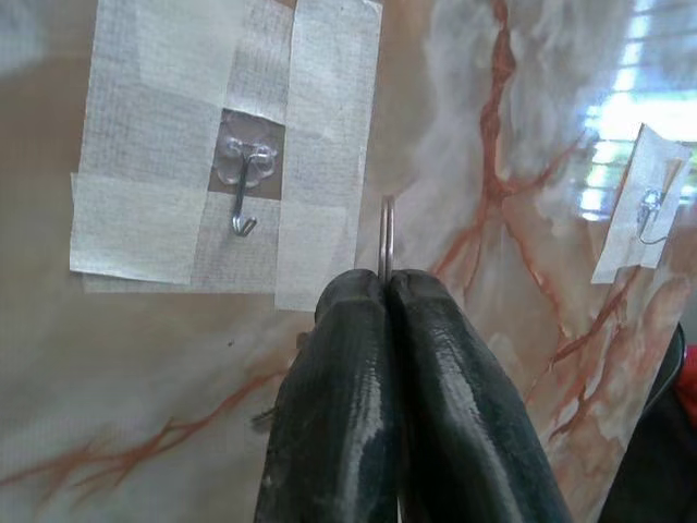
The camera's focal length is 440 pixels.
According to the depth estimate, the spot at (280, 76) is 12.5cm from the camera.
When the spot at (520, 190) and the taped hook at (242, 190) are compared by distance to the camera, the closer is the taped hook at (242, 190).
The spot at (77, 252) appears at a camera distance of 11.0cm.
